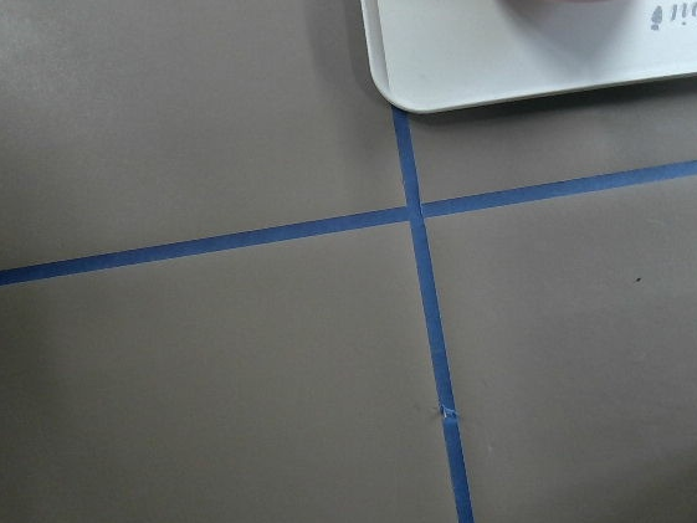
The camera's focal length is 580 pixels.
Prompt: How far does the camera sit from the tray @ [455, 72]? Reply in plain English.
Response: Depth: 38.0 cm.

